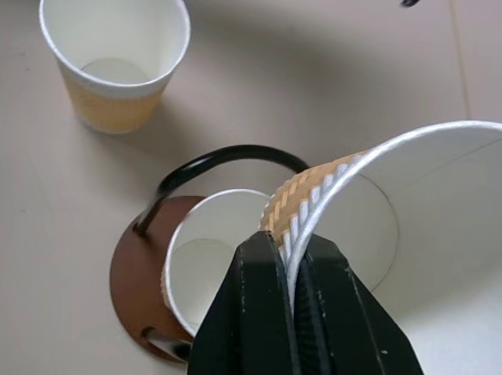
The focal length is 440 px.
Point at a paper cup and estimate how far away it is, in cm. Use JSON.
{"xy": [113, 19], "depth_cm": 26.4}
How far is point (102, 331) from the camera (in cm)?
26.4
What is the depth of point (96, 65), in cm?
30.0
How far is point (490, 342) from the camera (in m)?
0.108
